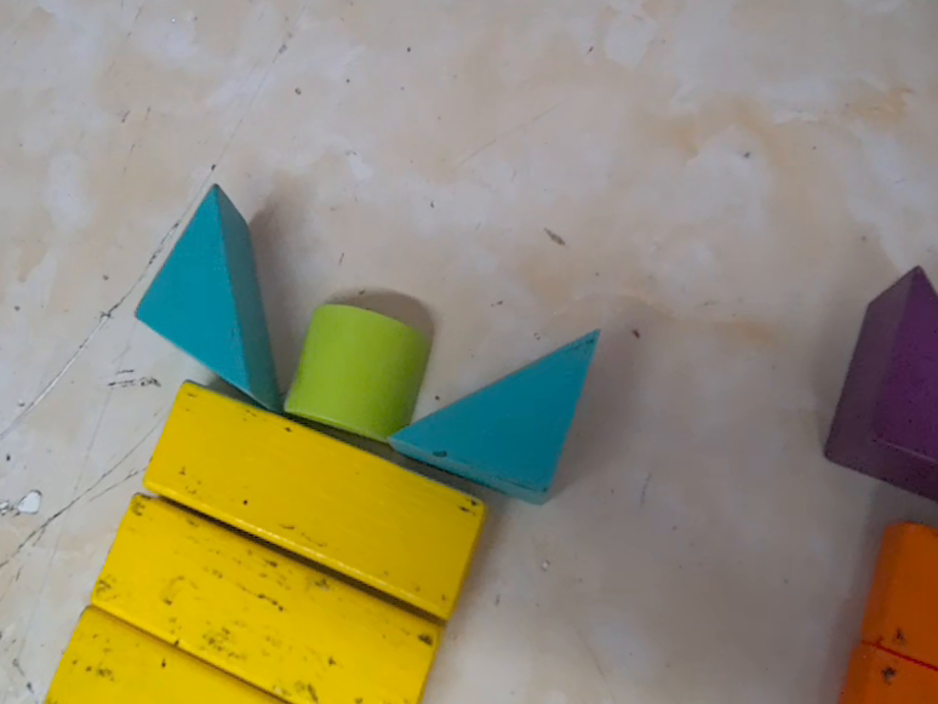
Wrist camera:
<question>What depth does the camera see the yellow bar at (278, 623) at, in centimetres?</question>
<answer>20.8 centimetres</answer>
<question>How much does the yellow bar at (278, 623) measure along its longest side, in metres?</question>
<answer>0.088 metres</answer>
